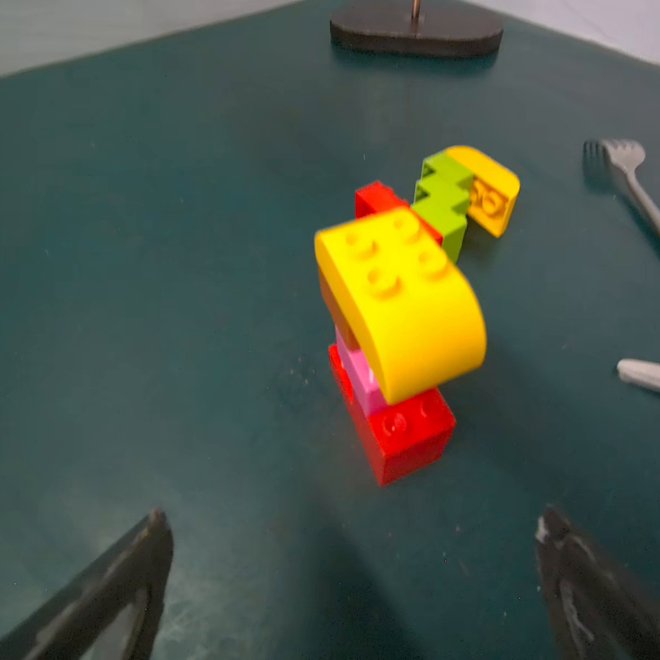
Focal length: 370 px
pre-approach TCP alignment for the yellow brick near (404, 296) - right 0.017 m; up 0.044 m
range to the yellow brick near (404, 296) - 0.113 m
